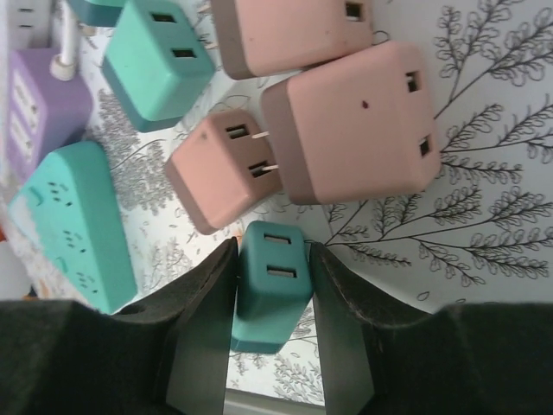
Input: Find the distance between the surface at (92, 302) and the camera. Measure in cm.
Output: 30.3
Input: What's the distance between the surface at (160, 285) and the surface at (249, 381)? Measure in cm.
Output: 10.3
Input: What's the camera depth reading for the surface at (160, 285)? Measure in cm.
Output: 27.6
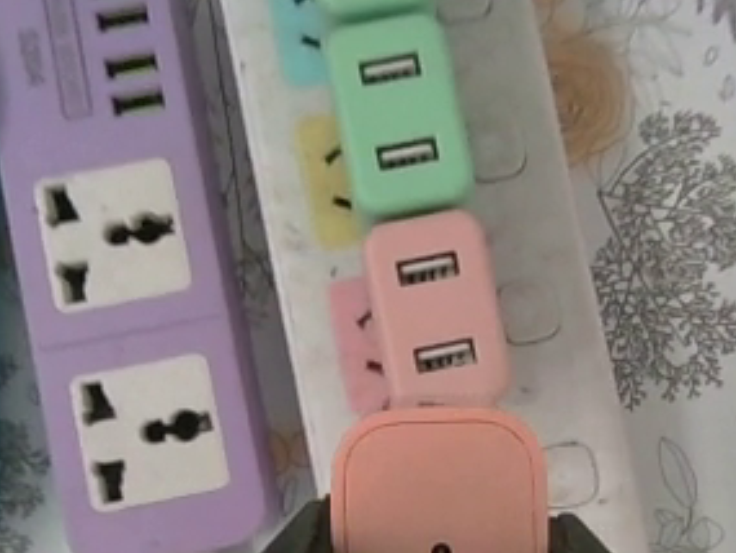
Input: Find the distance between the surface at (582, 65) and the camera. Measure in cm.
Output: 29.5
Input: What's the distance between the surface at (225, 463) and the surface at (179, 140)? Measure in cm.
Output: 8.1
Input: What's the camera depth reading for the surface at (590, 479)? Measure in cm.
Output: 24.4
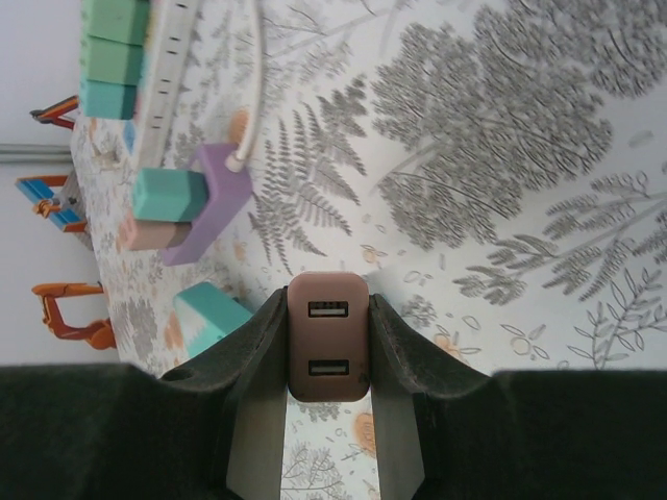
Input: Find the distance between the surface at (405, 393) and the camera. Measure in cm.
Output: 6.1
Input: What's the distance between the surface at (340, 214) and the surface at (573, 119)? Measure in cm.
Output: 13.5
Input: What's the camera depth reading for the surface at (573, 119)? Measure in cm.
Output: 14.9
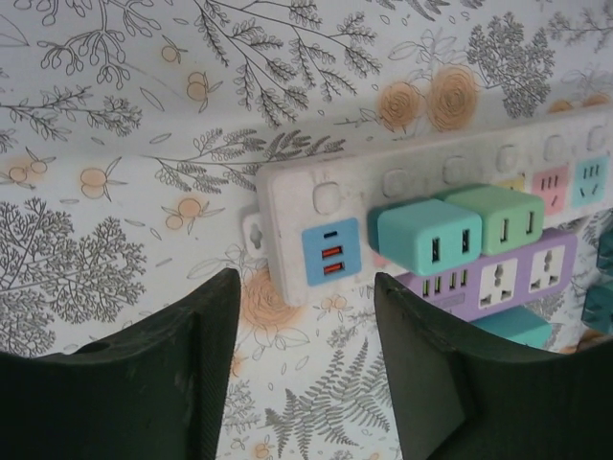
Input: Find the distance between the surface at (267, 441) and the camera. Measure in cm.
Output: 27.0
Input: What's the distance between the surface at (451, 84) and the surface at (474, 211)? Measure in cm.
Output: 10.0
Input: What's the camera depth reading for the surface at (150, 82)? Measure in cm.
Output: 18.0
